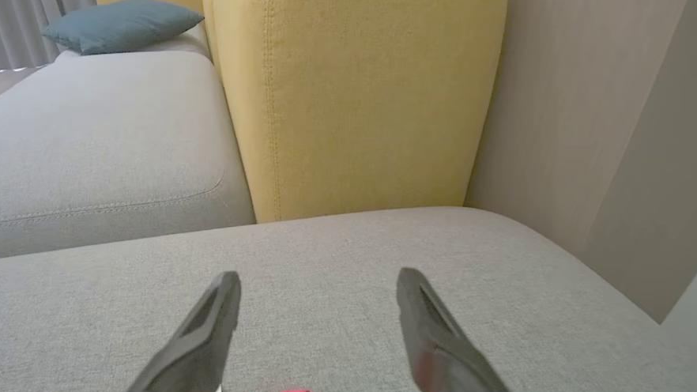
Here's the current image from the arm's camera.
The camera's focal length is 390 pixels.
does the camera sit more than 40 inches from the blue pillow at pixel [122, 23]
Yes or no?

Yes.

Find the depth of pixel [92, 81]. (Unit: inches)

36.5 inches or so.

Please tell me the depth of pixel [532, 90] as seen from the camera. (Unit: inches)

Somewhere near 19.4 inches.

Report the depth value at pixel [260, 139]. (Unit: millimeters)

Around 487 millimeters.

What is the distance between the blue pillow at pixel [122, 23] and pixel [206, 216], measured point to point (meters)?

That's roughly 1.227 meters.

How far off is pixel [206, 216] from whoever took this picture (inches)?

20.8 inches from the camera.

